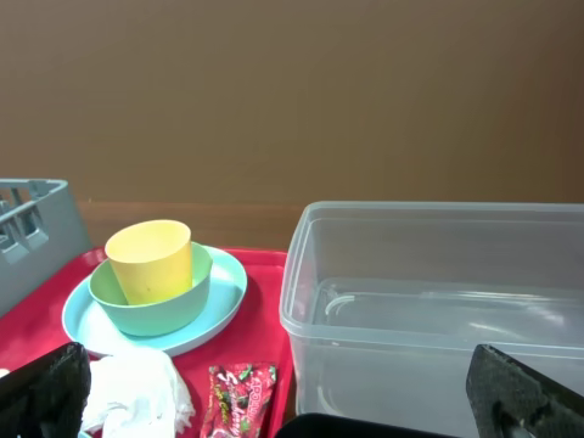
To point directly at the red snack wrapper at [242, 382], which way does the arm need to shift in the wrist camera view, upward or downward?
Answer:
As shown by the wrist cam, the gripper reaches the red snack wrapper at [242, 382] in aim by moving down.
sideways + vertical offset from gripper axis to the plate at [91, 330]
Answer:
The alignment correction needed for the plate at [91, 330] in gripper coordinates is 18.2 centimetres left and 18.5 centimetres down.
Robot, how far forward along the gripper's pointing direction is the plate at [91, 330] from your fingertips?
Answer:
Moving straight along its axis, the tool tip reaches the level of the plate at [91, 330] after 22.6 centimetres.
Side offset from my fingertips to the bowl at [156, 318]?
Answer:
Measured sideways from the fingers, the position of the bowl at [156, 318] is 10.7 centimetres left.
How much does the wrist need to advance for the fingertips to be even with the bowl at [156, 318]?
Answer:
Measured along the approach axis, the fingertips are short of the bowl at [156, 318] by 20.1 centimetres.
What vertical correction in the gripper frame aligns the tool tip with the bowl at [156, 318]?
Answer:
The TCP, moving up or down in the gripper's frame to center on the bowl at [156, 318], needs to go 15.0 centimetres down.
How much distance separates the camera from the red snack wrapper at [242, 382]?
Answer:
The depth at the red snack wrapper at [242, 382] is 30.8 centimetres.
